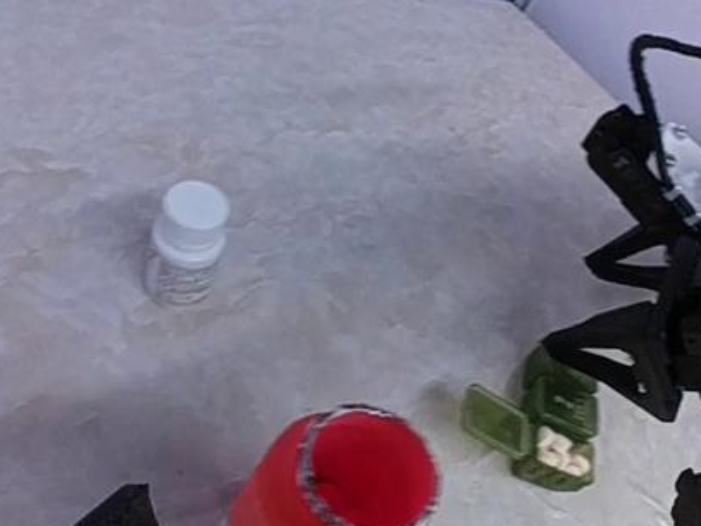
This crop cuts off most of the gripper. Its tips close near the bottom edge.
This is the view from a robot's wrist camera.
[request] Right or left: which way to slide the gripper toward the red bottle seen at (309,516)?
[reply] left
[request] What distance along the pointing axis separates the jaws from the red bottle seen at (309,516)?
[reply] around 3.3 cm
[request] From the wrist camera view, how far is the small white bottle seen at (186,237) from the fingertips?
[reply] around 18.2 cm
